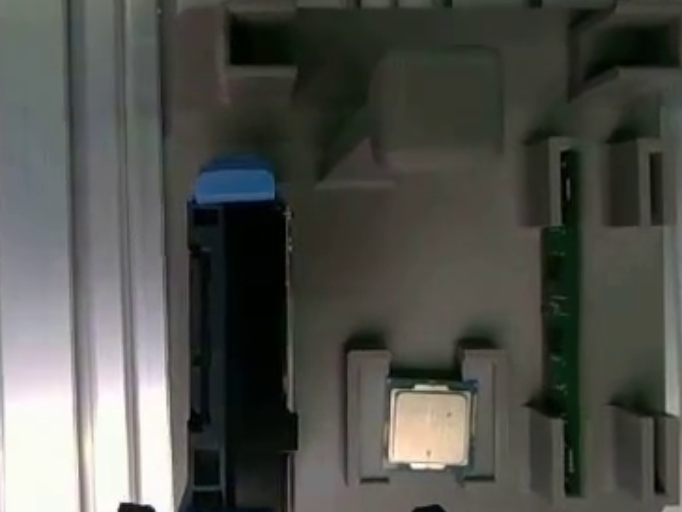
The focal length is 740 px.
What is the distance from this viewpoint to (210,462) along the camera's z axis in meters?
0.160

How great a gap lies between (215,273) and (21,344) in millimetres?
182

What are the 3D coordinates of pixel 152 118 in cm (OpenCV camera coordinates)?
(-8.1, -5.9, 30.8)

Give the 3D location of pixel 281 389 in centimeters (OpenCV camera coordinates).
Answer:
(-1.3, 2.9, 16.1)

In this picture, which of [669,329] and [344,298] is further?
[669,329]

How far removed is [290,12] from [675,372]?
0.228 m

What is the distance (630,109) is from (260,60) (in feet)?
0.524

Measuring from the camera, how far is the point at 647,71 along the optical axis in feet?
0.959

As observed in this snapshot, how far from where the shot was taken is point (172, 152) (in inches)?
12.05

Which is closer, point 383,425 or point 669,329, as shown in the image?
point 383,425

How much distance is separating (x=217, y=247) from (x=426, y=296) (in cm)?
17.3

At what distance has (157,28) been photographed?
30.8 centimetres

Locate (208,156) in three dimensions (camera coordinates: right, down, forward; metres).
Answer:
(-0.056, -0.042, 0.307)

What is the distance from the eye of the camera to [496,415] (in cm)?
31.3

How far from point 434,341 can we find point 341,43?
0.432 ft

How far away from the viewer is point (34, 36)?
300 mm

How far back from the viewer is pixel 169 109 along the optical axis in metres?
0.309

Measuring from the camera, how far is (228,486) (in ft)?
0.524

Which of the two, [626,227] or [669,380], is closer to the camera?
[626,227]

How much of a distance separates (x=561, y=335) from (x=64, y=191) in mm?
213

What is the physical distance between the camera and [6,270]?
11.79 inches
